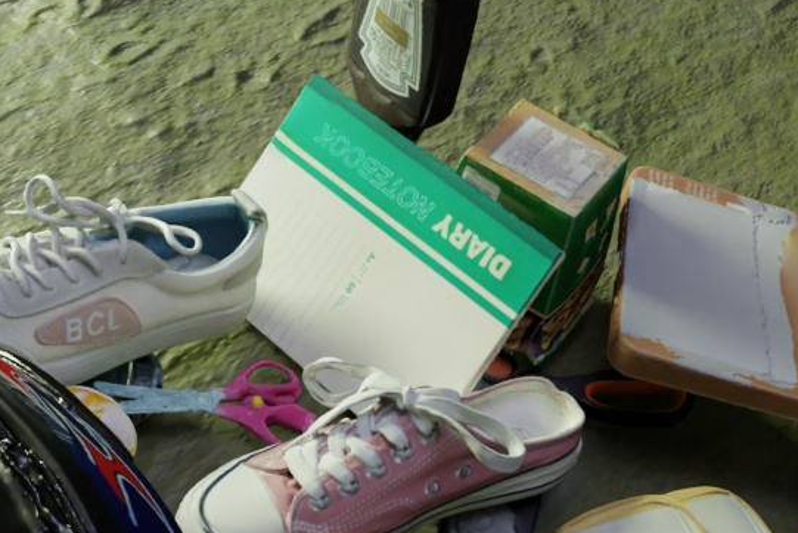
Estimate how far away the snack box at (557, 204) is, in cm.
84.2
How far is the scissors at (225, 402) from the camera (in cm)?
78.3
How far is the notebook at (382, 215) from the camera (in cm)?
81.4
